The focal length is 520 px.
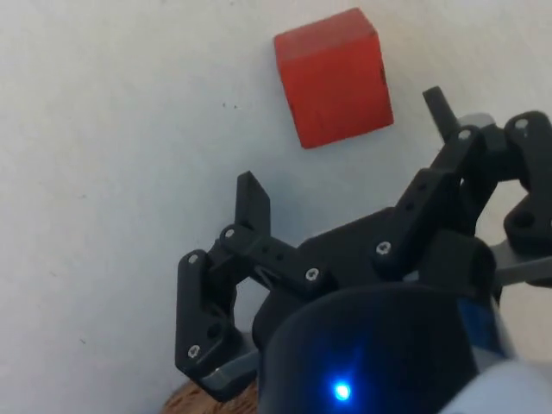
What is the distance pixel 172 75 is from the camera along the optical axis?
0.300 m

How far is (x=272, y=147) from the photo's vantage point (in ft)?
1.075

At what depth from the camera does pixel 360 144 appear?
0.329m

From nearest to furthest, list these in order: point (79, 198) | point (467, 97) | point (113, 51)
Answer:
point (113, 51) < point (467, 97) < point (79, 198)

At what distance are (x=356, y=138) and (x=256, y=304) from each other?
0.501 feet

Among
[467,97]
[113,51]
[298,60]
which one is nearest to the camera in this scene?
[298,60]

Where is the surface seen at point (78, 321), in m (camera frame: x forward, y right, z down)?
(0.403, -0.152, 0.080)

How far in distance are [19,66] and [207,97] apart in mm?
104

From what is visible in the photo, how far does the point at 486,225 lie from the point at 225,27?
0.730 feet

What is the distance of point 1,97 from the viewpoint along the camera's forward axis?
0.994 ft

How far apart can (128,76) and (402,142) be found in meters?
0.169

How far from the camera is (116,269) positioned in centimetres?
37.7

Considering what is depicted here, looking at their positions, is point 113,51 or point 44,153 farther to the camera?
point 44,153

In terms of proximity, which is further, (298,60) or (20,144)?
(20,144)

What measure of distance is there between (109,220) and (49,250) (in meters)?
0.050

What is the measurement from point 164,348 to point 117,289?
69 mm

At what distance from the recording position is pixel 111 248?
36.7 cm

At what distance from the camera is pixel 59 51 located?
290 millimetres

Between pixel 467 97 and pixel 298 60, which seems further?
pixel 467 97

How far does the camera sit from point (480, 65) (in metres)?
0.304

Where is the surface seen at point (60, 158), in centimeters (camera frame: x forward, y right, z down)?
(32.6, -13.4, -3.6)

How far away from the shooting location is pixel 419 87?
31.0 cm

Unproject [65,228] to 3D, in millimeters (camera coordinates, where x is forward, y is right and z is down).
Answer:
(355, -142, 9)
